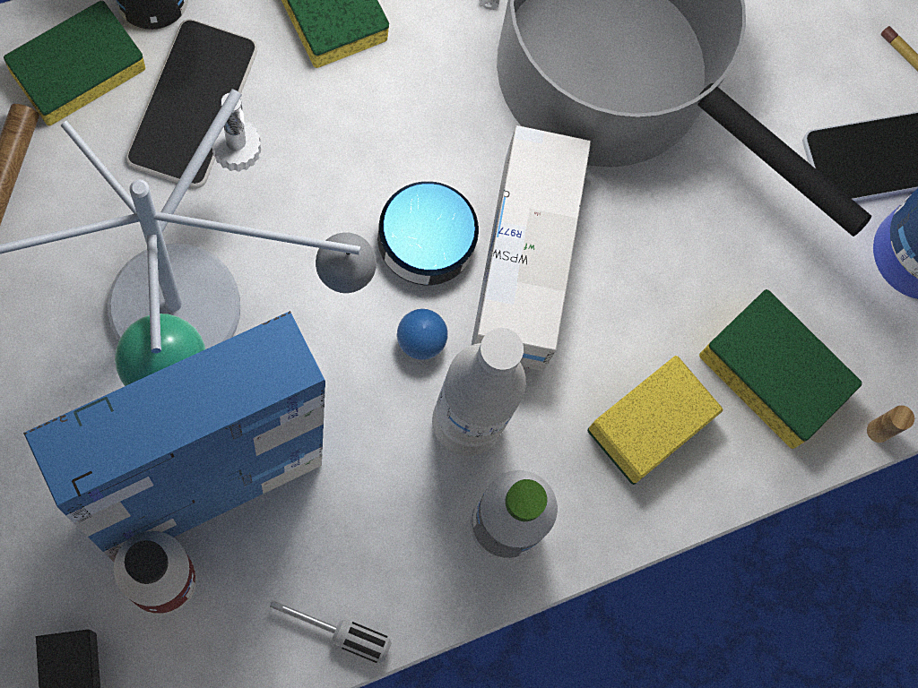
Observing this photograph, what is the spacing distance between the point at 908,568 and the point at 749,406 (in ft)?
3.022

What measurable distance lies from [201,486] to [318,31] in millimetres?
445

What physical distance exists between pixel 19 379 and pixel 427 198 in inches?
14.57

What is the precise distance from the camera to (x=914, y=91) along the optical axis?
53.64 inches

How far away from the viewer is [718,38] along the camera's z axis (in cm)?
130.1

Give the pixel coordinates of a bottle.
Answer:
(514,515)

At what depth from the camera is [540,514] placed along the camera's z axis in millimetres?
1091

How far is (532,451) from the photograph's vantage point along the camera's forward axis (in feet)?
4.054

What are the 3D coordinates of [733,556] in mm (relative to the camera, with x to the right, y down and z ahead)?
(381, 295, 2038)

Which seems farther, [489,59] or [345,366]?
[489,59]

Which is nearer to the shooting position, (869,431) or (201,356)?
(201,356)

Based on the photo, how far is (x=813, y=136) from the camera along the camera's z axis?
133.1cm

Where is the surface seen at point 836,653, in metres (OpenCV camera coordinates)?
(0.518, 0.425, 2.016)

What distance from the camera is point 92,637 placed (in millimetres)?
1137

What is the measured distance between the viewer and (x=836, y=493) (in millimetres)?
2077

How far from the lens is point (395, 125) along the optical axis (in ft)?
4.274

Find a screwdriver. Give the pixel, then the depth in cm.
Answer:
(347, 635), 115.9 cm

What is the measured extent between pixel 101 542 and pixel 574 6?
2.119 feet

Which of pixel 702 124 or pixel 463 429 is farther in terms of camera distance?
pixel 702 124
